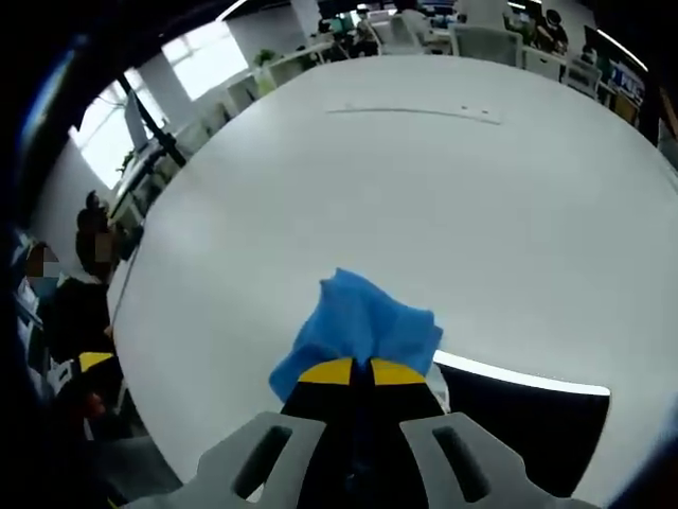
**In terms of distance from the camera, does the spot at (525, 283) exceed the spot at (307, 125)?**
no

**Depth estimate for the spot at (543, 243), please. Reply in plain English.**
Roughly 134mm from the viewpoint.

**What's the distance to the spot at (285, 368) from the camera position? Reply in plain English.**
I'd estimate 121mm.

